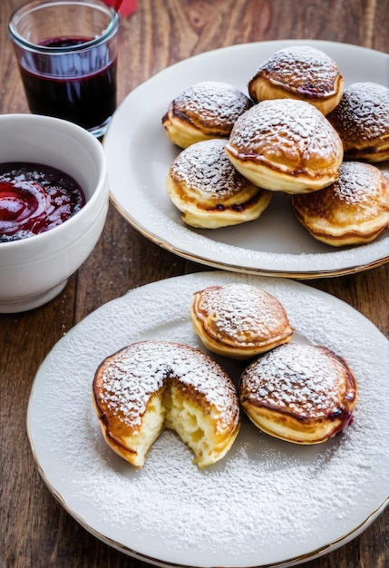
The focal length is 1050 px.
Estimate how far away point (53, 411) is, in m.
0.430
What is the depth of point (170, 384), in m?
0.428
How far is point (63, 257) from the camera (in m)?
0.446
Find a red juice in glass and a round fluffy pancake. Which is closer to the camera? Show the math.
Red juice in glass: pixel (72, 84), depth ~ 55.7 cm
Round fluffy pancake: pixel (165, 400), depth ~ 43.1 cm
Compare the depths: 43.1 < 55.7
Closer to the camera: round fluffy pancake
